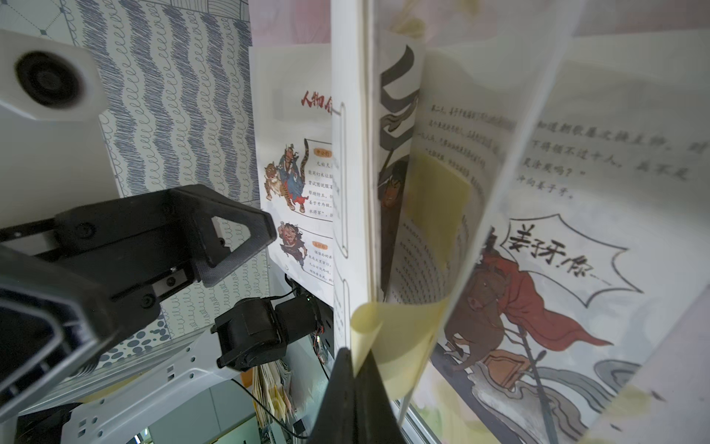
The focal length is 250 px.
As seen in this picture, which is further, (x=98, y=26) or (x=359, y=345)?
(x=98, y=26)

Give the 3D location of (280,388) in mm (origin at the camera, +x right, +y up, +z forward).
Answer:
(-201, -451, 706)

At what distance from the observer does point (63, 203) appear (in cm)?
12.3

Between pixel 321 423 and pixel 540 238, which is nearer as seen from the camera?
pixel 321 423

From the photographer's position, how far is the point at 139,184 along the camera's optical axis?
482 mm

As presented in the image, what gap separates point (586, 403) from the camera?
0.436 ft

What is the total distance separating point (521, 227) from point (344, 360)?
123 millimetres

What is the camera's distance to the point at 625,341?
0.116 metres

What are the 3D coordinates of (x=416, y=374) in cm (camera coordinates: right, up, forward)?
(2.6, -5.9, 10.0)

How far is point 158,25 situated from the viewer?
0.422m

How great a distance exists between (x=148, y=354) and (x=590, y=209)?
0.860 meters

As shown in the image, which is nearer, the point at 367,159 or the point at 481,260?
the point at 367,159

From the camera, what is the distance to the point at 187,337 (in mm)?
664

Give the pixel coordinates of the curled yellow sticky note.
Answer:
(399, 326)

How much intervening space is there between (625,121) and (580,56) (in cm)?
3.3

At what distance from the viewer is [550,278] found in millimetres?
136

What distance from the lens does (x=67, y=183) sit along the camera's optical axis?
4.91 inches

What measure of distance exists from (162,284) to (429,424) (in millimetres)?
264
